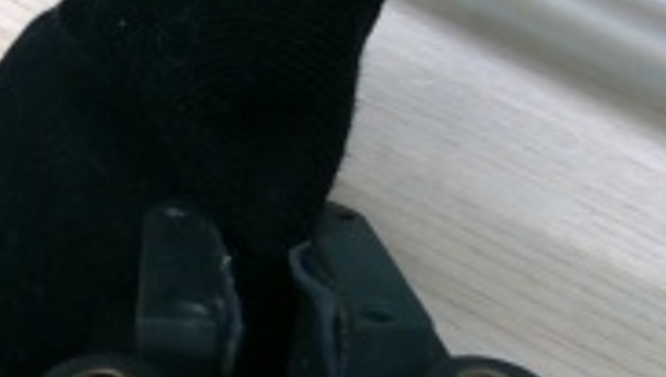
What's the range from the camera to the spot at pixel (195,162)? 10.2 centimetres
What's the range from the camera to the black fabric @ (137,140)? 10.3 centimetres
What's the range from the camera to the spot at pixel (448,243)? 13.6 centimetres
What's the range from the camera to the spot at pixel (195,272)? 8.5 centimetres
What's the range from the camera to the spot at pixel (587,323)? 13.4 centimetres
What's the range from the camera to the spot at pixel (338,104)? 10.1 centimetres
